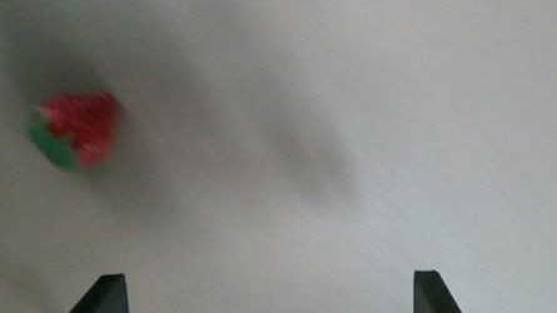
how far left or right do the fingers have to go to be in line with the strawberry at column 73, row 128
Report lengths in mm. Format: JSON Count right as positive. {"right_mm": -80}
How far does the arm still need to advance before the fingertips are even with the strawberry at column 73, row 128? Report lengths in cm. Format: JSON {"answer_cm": 3}
